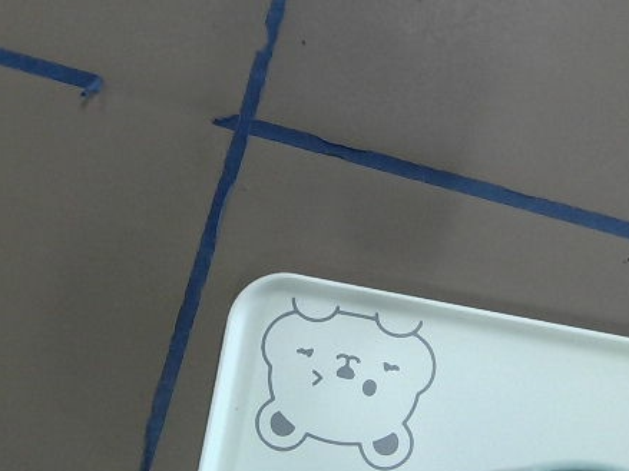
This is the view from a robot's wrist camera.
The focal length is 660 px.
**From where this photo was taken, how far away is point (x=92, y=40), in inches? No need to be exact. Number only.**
16

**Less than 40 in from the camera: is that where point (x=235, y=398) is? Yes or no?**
yes

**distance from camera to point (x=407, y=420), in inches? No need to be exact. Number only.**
15

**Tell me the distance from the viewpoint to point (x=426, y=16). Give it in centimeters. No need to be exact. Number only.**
40

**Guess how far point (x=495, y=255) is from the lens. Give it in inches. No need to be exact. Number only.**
16

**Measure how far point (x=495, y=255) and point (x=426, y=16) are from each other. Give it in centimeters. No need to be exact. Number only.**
15

